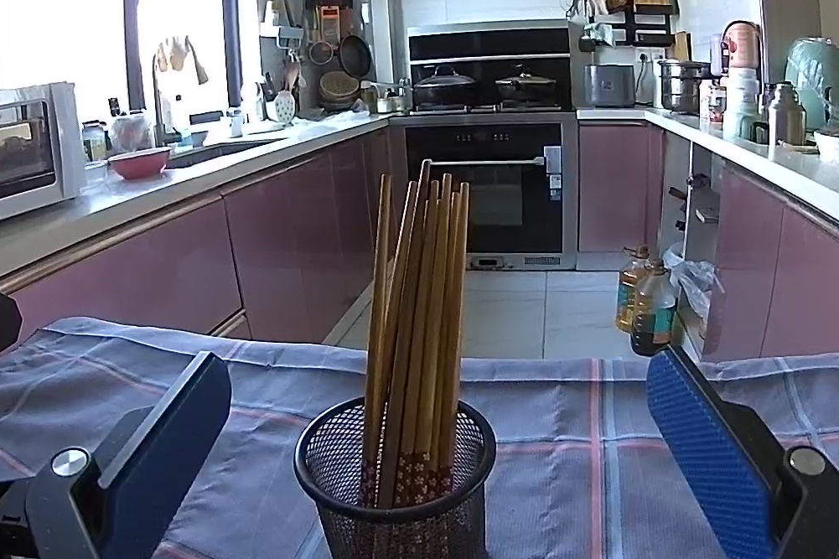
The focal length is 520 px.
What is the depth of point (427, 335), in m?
0.24
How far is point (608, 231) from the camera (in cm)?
235.6
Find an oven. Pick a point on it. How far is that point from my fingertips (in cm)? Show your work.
Where the fingertips would meet: pixel (439, 355), depth ≈ 12.9 cm
Oven: pixel (518, 160), depth ≈ 236.1 cm
Ahead = object depth - fingertip depth = 236.1 - 12.9 = 223.2 cm
Right of the fingertips ≈ 38.7 cm
Down from the fingertips ≈ -28.3 cm
Distance = sqrt(ahead^2 + right^2 + down^2) = sqrt(223.2^2 + 38.7^2 + (-28.3)^2) = 228.3 cm
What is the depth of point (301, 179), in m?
1.61
